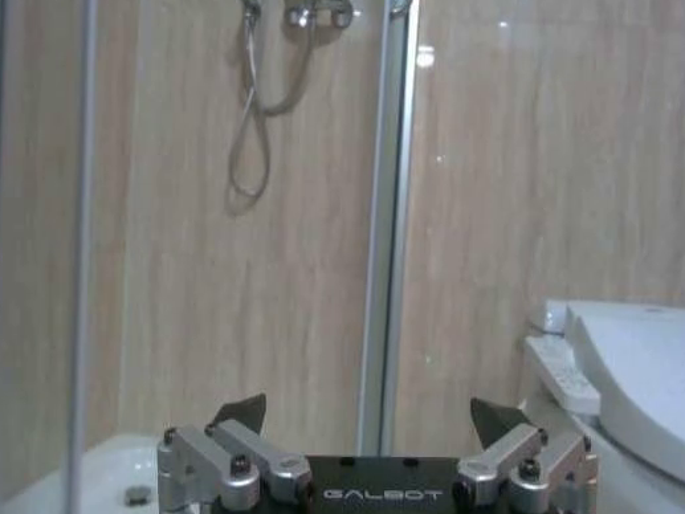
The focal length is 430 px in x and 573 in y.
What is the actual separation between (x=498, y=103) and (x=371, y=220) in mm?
637

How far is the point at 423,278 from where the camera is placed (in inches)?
51.31

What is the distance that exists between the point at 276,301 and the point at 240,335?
141mm

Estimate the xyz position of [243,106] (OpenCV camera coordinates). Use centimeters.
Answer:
(-31.1, -35.6, 136.5)

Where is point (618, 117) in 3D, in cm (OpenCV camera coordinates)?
(81.4, -31.0, 126.2)

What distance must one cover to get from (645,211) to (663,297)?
194mm

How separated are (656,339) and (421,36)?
0.86 m

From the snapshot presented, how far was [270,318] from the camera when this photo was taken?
1.35m

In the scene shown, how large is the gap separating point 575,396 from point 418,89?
31.74 inches

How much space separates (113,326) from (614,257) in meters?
1.53

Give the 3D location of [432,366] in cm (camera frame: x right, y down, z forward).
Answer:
(27.2, 24.5, 129.3)

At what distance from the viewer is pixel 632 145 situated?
1256mm

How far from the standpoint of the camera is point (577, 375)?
872 mm

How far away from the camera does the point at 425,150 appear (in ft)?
4.31

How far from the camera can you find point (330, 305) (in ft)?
4.35

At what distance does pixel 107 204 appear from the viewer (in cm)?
130.5

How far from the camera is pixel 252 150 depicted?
136.1cm

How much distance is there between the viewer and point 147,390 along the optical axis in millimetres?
1378
